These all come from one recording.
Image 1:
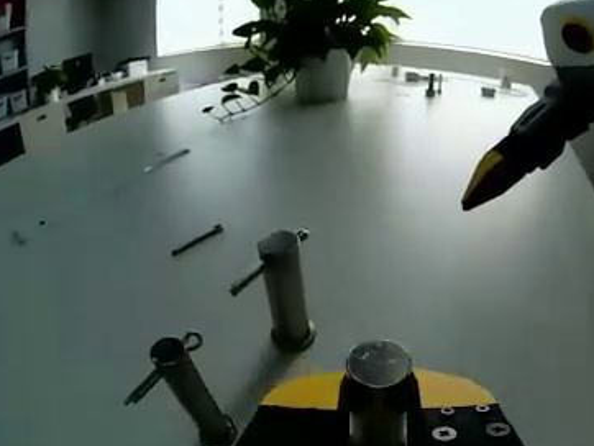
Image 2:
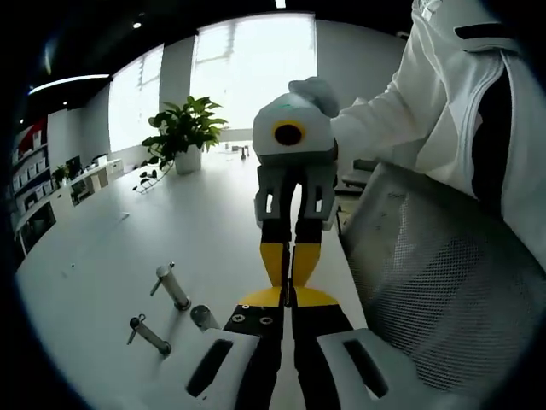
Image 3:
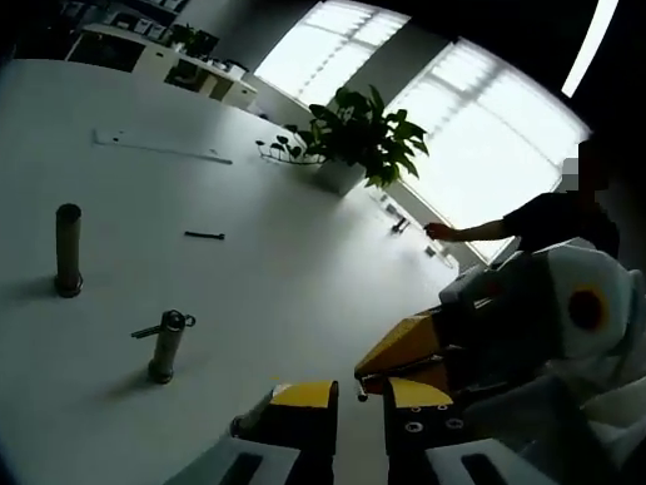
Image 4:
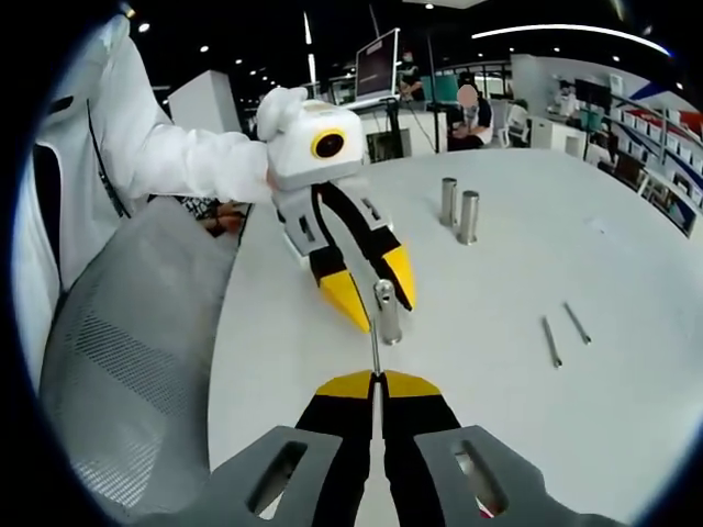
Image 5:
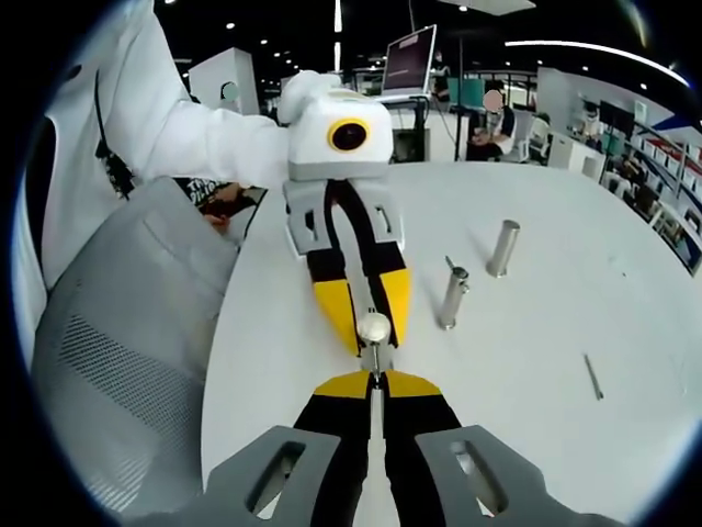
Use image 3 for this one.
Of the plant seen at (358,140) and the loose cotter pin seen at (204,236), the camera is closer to the loose cotter pin.
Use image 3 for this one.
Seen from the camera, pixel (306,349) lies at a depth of 249 millimetres.
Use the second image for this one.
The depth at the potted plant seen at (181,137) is 632 millimetres.
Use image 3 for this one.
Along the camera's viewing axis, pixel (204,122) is 614 millimetres out.
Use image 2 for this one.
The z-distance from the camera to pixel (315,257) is 140 millimetres.
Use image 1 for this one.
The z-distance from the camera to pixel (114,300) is 229 millimetres.
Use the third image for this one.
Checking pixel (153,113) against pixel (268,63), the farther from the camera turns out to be pixel (268,63).
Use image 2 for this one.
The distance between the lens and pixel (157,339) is 113 millimetres.
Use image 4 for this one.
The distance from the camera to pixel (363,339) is 195 millimetres.
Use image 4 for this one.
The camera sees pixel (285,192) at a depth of 178 millimetres.
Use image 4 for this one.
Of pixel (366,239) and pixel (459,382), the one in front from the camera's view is pixel (459,382).
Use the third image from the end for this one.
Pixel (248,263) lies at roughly 300 millimetres from the camera.
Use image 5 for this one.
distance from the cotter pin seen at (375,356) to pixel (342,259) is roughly 62 millimetres
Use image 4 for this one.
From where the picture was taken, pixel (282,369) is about 181 millimetres away.
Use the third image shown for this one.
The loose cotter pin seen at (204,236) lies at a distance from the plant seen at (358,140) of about 606 millimetres.
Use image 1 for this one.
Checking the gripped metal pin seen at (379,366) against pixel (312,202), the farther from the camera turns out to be pixel (312,202).
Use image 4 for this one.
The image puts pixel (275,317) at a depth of 228 millimetres.
